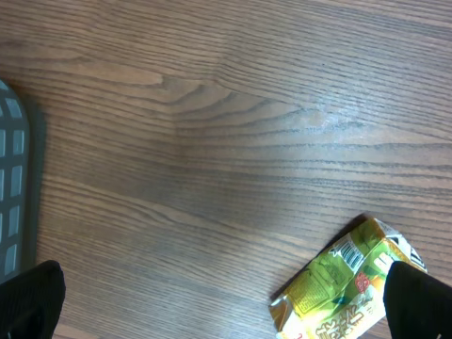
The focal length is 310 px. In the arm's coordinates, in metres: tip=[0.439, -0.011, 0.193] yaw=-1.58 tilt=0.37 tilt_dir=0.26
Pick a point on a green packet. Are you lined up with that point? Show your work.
Green packet: pixel (327, 307)
Spot straight below the gripper: (238, 184)
Error right in the picture ~ 0.078 m
Error up in the picture ~ -0.097 m
Picture right, in the arm's axes = (cos(yaw), sin(yaw)) = (cos(-1.58), sin(-1.58)) = (-0.009, -1.000)
Picture up, in the arm's axes = (-sin(yaw), cos(yaw)) = (1.000, -0.009)
Move = error right * picture right + error up * picture up = 0.078 * (-0.009, -1.000) + (-0.097) * (1.000, -0.009) = (-0.098, -0.077) m
Goal = tip + move = (0.439, -0.011) + (-0.098, -0.077) = (0.341, -0.088) m
Length of the move = sqrt((-0.098)**2 + (-0.077)**2) = 0.125 m
Lined up (within 0.02 m)? 0.125 >= 0.02, so no
